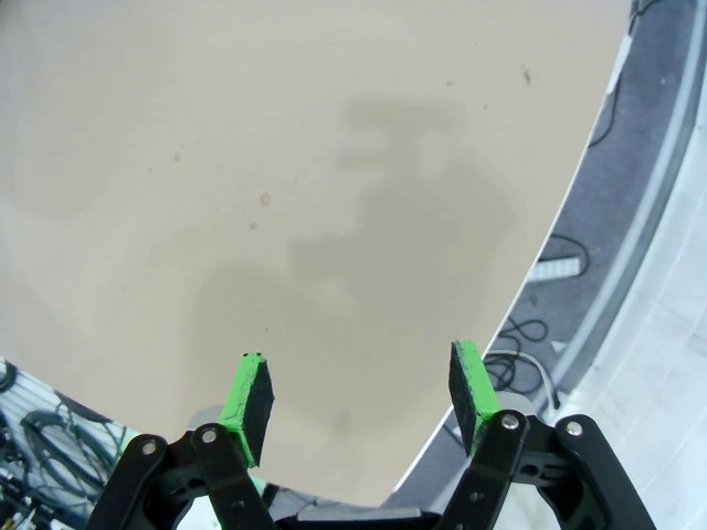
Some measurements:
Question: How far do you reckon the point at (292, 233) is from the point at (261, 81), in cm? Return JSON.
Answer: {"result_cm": 11.8}

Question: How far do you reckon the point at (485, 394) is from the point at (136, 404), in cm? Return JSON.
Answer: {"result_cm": 37.6}

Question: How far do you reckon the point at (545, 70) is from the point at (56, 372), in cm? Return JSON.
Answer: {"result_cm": 55.3}

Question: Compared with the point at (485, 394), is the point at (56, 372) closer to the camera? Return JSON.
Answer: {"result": false}

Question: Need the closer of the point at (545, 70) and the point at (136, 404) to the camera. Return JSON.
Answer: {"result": "point at (545, 70)"}

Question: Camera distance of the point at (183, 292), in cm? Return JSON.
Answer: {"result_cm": 31.6}

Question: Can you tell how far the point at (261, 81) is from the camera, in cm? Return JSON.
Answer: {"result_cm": 26.4}

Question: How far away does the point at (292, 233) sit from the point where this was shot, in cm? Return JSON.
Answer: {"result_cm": 30.2}

